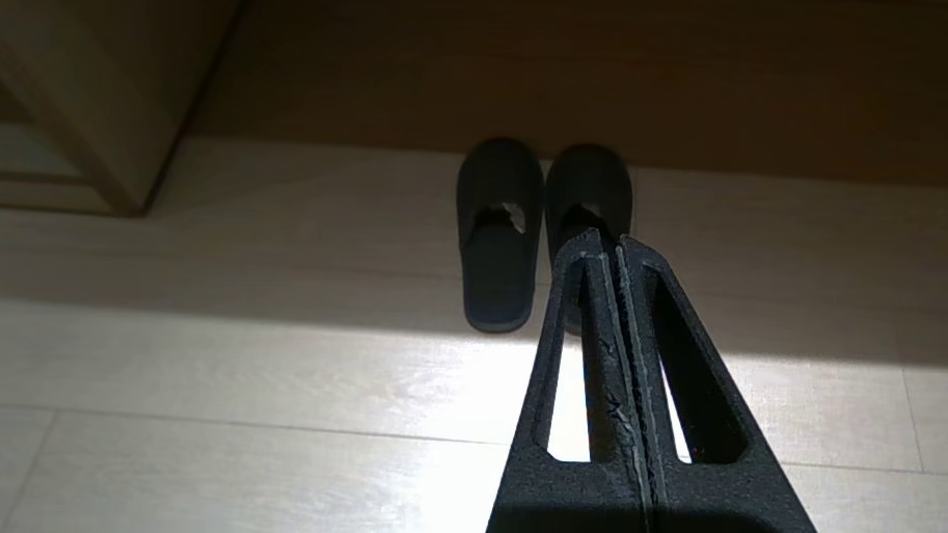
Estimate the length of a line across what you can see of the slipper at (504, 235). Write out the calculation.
True size ≈ 9.7 cm
Endpoints: (459, 235), (539, 235)
Apparent size = 539 - 459 = 80 px
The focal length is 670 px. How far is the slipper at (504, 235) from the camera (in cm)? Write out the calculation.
Distance from the camera = focal length · true size / apparent size = 670 · 9.7 / 80 = 81.2 cm
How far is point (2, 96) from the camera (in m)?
0.822
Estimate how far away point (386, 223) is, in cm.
83.8
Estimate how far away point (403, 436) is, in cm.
70.7
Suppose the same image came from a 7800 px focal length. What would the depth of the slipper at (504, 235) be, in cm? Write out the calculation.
Distance from the camera = focal length · true size / apparent size = 7800 · 9.7 / 80 = 945.8 cm
